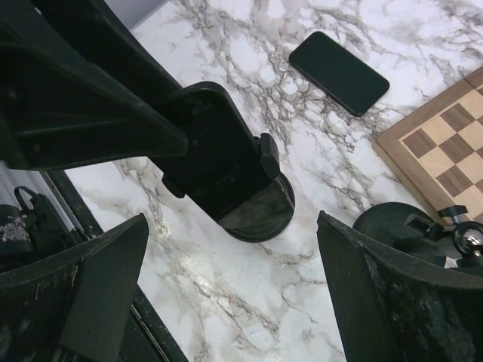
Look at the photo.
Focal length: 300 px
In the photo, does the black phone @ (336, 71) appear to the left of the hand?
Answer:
no
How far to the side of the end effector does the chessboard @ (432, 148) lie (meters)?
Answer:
right 0.247 meters
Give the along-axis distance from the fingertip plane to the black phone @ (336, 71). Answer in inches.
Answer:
about 13.0 inches
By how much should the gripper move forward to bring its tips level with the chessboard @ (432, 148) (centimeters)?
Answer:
about 19.0 centimeters
